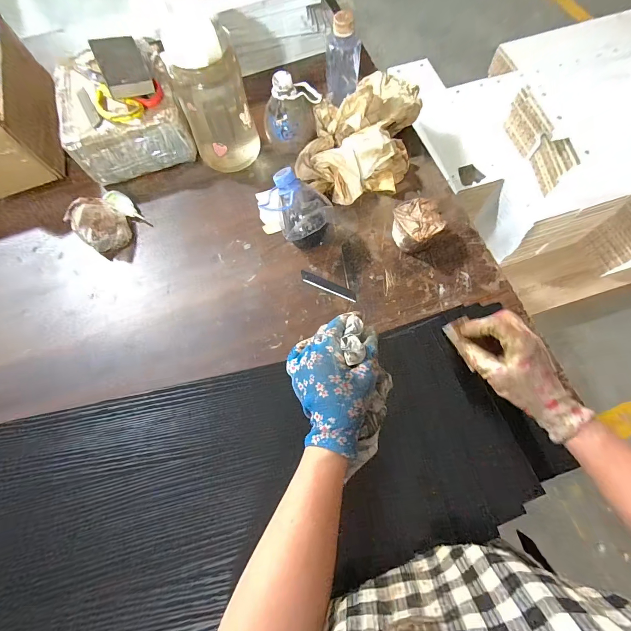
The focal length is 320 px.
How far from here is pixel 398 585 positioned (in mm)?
279

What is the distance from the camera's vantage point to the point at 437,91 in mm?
1175

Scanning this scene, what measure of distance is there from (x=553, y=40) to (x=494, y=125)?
0.46 meters

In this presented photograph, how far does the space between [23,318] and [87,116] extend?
1.136ft

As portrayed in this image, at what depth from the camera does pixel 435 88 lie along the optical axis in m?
1.18

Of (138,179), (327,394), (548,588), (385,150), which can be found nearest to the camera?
(548,588)

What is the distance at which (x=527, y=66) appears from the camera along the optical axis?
1.20 m

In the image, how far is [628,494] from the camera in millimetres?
296

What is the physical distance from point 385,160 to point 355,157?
0.05 meters

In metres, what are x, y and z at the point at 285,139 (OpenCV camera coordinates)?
(-0.054, -0.314, 0.579)

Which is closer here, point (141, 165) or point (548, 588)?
point (548, 588)

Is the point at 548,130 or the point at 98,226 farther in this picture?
the point at 548,130

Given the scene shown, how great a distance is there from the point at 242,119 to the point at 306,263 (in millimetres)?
257

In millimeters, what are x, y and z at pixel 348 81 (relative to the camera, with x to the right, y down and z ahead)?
(57, -406, 563)

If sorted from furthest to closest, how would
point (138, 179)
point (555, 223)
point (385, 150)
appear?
1. point (555, 223)
2. point (138, 179)
3. point (385, 150)

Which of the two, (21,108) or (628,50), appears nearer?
(21,108)

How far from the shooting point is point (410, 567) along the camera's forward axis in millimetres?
299

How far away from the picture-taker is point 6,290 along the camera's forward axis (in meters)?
0.54

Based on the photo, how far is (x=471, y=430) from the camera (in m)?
0.39

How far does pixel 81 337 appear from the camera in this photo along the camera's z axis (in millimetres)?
521

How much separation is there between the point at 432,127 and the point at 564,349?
1.01m

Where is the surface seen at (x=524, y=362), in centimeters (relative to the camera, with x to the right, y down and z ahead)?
(22.6, 5.1, 35.0)

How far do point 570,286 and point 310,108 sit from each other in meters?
1.22
